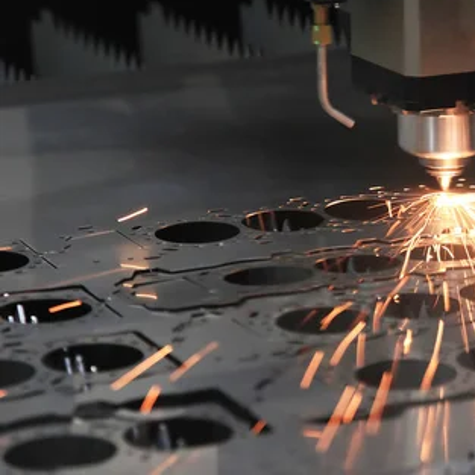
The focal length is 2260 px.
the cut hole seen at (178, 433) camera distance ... 1.20 m
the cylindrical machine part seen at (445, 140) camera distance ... 1.42 m
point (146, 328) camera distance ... 1.33 m
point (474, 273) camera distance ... 1.41 m
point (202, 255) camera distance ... 1.45 m
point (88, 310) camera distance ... 1.36 m
